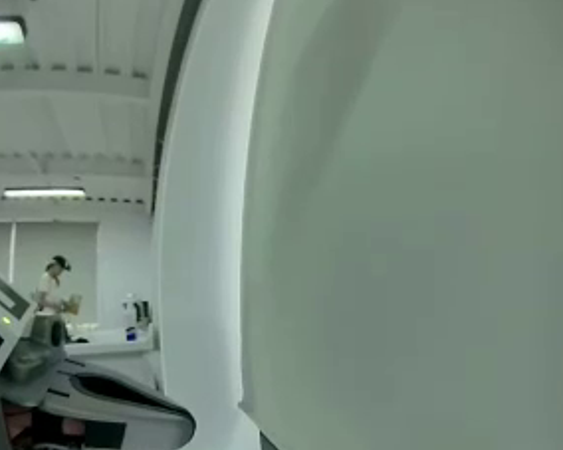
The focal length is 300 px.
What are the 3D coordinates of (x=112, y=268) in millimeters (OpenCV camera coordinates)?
(-2501, 514, 4398)

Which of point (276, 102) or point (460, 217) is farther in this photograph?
point (276, 102)

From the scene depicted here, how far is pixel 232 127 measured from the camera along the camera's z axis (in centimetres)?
76.1

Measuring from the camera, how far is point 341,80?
1.303ft

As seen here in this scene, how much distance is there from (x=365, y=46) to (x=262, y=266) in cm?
39.2

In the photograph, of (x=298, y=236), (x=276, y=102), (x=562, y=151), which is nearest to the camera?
(x=562, y=151)

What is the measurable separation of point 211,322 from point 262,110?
479 mm

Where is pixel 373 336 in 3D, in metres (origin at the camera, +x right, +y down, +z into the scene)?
(0.087, 0.106, 0.266)

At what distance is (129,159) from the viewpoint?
3.719 meters

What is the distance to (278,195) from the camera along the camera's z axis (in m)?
0.540

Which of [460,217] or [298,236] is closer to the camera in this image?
[460,217]

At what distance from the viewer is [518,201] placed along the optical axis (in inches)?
6.18

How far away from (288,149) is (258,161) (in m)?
0.151

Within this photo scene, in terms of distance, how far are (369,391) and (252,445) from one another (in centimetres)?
55.2

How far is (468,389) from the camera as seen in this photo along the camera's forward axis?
159 mm

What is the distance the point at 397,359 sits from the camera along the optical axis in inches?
9.11

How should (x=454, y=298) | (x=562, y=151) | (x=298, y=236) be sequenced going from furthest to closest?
(x=298, y=236)
(x=454, y=298)
(x=562, y=151)

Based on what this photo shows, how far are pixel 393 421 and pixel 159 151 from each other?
11.386 ft

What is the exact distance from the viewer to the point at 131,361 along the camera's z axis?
137.8 centimetres

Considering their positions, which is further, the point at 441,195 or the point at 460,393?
the point at 441,195

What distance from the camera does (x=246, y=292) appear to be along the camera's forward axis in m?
0.648

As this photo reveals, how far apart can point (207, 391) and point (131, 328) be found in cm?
102.2

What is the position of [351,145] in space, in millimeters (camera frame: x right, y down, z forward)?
(77, -94, 351)
